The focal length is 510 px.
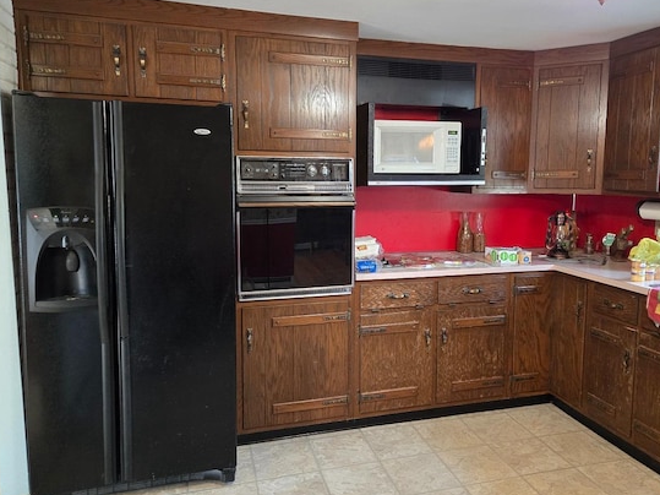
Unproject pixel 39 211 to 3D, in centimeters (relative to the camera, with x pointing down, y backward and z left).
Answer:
(-15, -209, 116)

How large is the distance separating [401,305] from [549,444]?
1.09 meters

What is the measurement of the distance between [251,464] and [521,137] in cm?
250

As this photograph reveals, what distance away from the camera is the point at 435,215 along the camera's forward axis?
3440 millimetres

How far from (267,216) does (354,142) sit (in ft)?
2.07

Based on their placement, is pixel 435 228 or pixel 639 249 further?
pixel 435 228

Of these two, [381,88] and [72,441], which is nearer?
[72,441]

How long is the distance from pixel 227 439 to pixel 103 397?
57 cm

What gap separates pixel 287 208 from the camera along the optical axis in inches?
103

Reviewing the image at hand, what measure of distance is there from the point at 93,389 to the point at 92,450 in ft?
0.90

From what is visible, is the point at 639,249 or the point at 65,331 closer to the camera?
the point at 65,331

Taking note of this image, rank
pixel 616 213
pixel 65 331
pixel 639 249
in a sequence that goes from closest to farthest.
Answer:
1. pixel 65 331
2. pixel 639 249
3. pixel 616 213

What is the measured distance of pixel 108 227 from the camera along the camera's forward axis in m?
2.14

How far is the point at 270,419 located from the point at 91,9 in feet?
7.22

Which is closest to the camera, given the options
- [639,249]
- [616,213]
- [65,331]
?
[65,331]

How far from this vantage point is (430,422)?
9.90 feet

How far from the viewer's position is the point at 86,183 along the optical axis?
210 cm

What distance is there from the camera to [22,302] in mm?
2126

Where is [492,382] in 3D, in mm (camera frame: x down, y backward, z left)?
(832, -3100, -1004)

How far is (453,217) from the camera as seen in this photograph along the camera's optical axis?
11.4ft

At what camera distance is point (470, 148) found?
301cm

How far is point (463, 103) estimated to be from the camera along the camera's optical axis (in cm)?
312

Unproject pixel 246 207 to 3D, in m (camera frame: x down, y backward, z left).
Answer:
(-0.20, -2.54, 0.41)
